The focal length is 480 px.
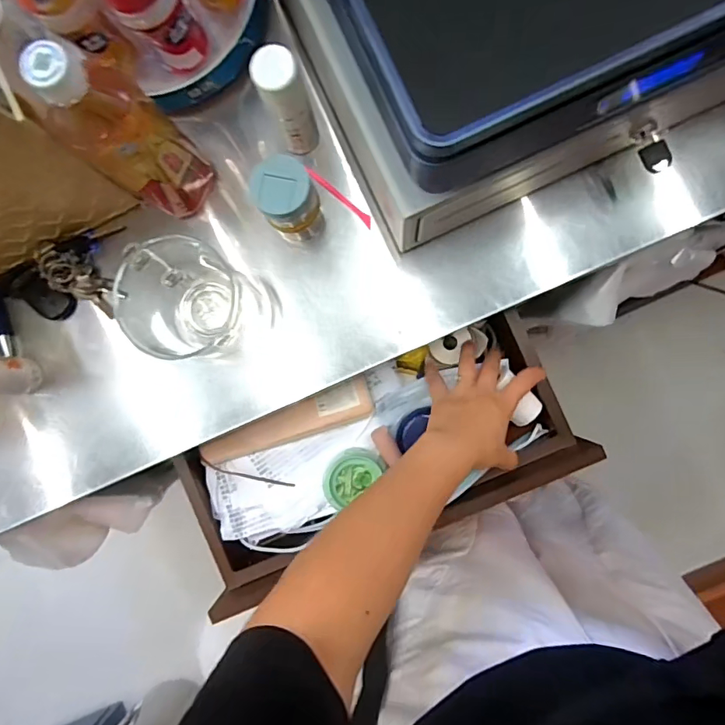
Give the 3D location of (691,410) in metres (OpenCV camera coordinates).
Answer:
(0.973, 0.141, 1.424)

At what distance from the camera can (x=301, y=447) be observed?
0.55 meters

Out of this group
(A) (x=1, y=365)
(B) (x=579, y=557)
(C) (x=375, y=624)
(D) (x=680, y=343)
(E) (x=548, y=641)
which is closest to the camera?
(C) (x=375, y=624)

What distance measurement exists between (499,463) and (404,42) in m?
0.74

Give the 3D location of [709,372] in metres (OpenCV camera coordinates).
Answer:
(0.986, 0.028, 1.372)

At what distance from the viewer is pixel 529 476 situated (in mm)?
512

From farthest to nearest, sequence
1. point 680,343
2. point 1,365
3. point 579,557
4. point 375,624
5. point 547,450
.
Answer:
point 680,343, point 579,557, point 547,450, point 1,365, point 375,624

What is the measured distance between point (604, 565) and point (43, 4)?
2.455ft

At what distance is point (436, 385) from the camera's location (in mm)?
528

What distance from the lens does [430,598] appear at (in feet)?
1.49

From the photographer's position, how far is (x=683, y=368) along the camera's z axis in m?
1.43

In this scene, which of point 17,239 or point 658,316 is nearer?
point 17,239

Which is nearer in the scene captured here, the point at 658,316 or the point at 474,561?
the point at 474,561

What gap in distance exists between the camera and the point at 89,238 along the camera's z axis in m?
0.48

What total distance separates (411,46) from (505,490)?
753 mm

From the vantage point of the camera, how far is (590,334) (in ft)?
5.37

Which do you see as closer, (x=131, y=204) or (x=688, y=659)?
(x=688, y=659)

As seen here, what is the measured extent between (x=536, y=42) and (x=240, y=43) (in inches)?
22.17

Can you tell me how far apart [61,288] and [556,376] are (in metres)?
1.60

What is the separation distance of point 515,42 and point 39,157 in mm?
742

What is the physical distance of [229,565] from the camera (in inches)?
21.45

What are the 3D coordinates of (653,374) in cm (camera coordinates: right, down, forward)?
(91.3, 3.8, 151.2)

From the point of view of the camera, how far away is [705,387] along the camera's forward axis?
1389 mm
